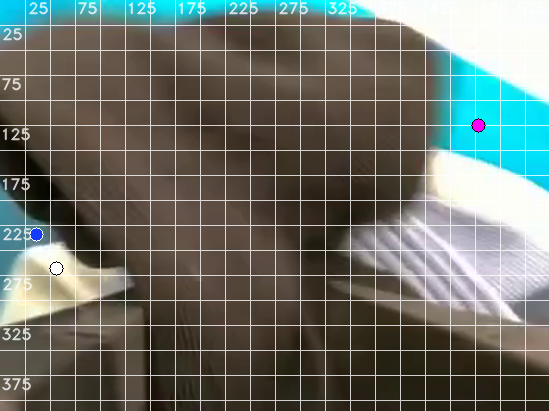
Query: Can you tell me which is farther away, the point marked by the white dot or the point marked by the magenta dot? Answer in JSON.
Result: {"value": "point marked by the magenta dot"}
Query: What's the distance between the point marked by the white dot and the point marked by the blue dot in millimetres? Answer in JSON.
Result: {"value_mm": 25}
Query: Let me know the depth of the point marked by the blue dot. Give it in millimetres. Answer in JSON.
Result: {"value_mm": 168}
